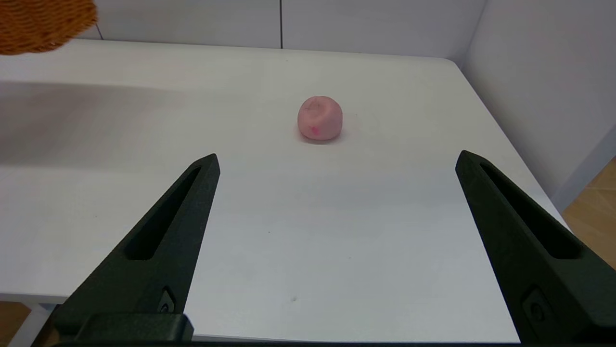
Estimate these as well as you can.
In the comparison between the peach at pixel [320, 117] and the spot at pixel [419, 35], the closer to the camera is the peach at pixel [320, 117].
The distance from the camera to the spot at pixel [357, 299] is 25.2cm.
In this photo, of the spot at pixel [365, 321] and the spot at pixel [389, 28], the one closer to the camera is the spot at pixel [365, 321].
